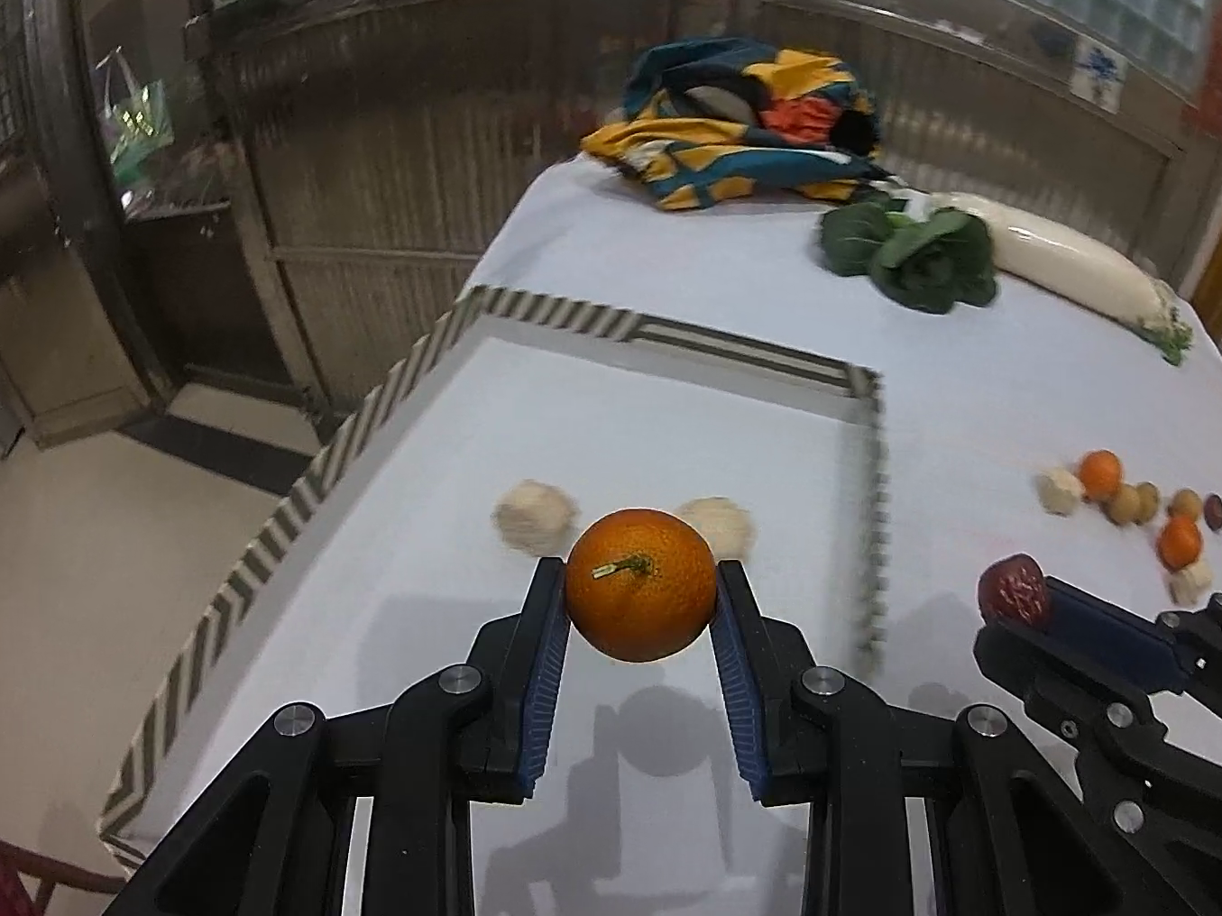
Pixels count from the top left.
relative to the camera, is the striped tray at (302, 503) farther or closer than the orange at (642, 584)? Farther.
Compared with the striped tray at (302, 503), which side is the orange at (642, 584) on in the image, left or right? Right.
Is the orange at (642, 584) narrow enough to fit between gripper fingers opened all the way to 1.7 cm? No.
